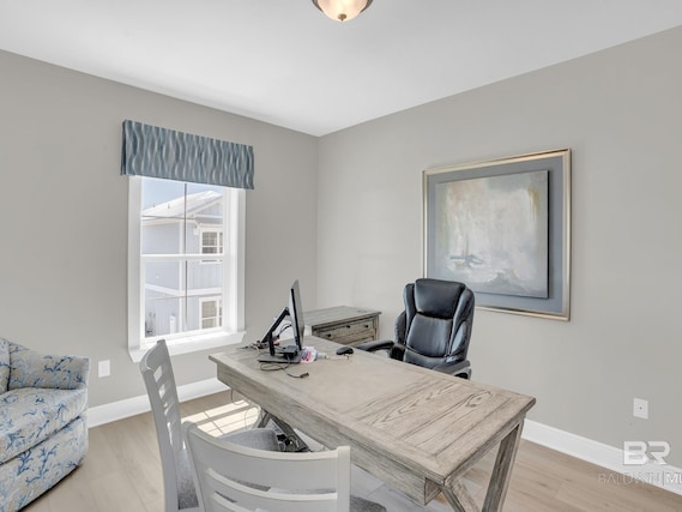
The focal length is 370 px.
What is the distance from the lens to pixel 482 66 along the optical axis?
2572 mm

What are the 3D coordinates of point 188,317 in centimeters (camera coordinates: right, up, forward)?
(-141, -57, 350)

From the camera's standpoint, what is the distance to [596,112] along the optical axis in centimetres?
236

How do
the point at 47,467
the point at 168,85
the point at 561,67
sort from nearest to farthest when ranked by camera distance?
the point at 47,467, the point at 561,67, the point at 168,85

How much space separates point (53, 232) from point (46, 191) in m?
0.29

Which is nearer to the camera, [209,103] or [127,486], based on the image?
[127,486]

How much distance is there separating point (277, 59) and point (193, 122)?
1.20 meters

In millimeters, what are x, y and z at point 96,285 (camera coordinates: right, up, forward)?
(-1856, -227, 2878)

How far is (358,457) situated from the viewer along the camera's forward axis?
4.02 feet

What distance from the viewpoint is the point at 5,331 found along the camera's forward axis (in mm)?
2533

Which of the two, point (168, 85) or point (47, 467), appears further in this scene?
point (168, 85)

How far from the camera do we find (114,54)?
251cm

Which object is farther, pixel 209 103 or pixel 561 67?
pixel 209 103

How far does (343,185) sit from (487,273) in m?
1.85

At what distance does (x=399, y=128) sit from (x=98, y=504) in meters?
3.42

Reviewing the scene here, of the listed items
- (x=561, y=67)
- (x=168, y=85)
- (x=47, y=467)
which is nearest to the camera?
(x=47, y=467)

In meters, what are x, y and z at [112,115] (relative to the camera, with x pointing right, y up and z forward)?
(-1.76, 1.08, 2.92)

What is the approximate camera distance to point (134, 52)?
2468mm

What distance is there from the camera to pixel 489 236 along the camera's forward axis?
281 cm

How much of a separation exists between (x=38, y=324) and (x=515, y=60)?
3738mm

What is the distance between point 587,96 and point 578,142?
29 cm

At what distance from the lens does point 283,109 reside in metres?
3.46

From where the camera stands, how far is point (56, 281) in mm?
2711
